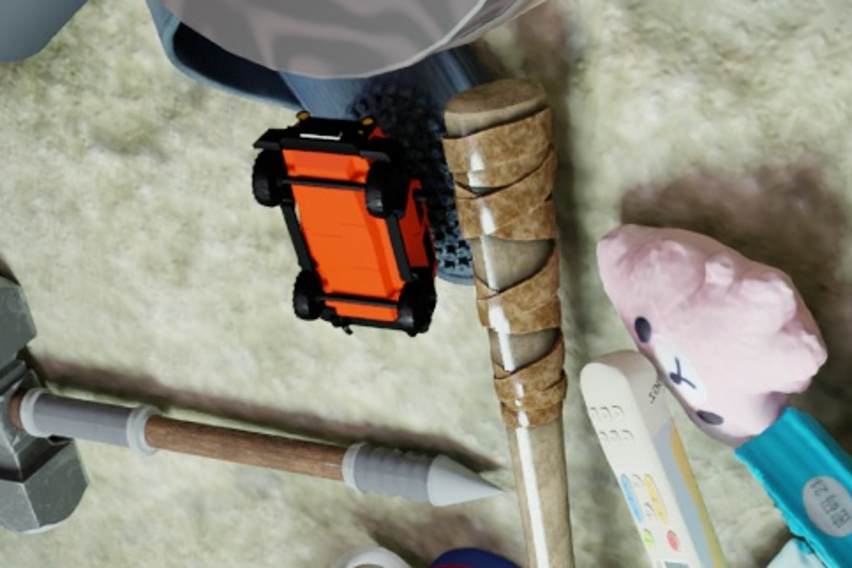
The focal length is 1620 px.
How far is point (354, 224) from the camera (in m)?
0.563
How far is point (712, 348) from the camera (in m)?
0.565
